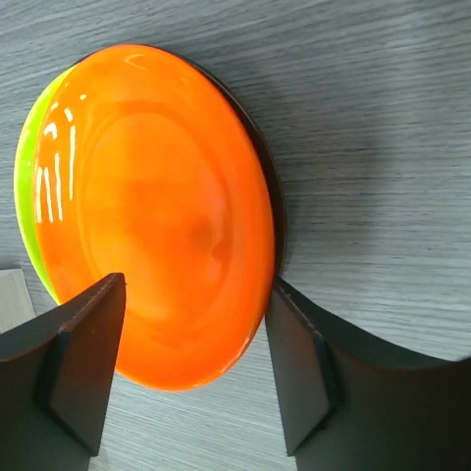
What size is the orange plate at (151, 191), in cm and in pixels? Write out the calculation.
Real span ≈ 14.7 cm
Opposite edges: (103, 50), (202, 383)
Span in the image = √((202 − 103)² + (383 − 50)²) = 347 px
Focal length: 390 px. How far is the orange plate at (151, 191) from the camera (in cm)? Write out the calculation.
Distance = focal length × real span / span in the image = 390 × 14.7 / 347 = 16.5 cm
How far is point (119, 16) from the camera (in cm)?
18.5
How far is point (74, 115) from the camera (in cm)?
17.3
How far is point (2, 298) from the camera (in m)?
0.261
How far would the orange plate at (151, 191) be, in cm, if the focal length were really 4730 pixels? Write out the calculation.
Distance = focal length × real span / span in the image = 4730 × 14.7 / 347 = 200.4 cm
